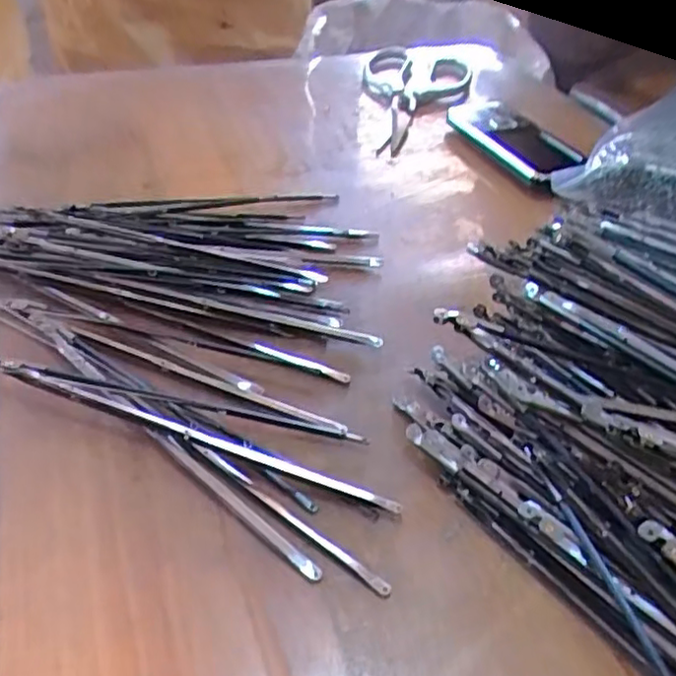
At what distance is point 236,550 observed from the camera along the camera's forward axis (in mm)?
250

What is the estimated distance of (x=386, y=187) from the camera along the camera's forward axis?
0.469 meters

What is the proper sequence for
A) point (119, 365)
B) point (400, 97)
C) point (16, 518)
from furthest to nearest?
1. point (400, 97)
2. point (119, 365)
3. point (16, 518)

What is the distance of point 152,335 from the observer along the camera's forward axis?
0.328 metres

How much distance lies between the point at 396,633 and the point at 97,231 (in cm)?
27.3

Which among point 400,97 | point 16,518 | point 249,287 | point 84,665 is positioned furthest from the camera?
point 400,97

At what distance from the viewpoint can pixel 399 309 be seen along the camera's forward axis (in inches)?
13.95

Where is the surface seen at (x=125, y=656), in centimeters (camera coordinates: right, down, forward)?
(-7.0, 10.5, 21.9)

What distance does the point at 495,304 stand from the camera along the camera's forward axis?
1.080ft

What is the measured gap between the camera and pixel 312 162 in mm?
477

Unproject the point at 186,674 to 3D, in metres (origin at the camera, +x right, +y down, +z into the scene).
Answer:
(-0.049, 0.108, 0.214)

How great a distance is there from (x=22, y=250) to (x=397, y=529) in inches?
10.13

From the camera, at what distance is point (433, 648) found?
223 millimetres

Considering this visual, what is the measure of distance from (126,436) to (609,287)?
8.60 inches

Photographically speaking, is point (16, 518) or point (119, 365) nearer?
point (16, 518)

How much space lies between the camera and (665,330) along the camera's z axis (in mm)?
278

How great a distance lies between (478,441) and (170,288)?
17.8cm

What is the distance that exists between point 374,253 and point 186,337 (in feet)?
0.443

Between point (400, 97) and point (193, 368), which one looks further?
point (400, 97)

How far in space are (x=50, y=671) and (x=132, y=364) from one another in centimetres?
13.8

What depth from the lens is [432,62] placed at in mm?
669

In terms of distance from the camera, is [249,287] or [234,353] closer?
[234,353]

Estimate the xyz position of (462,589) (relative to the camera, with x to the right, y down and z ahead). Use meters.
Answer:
(0.045, 0.090, 0.239)
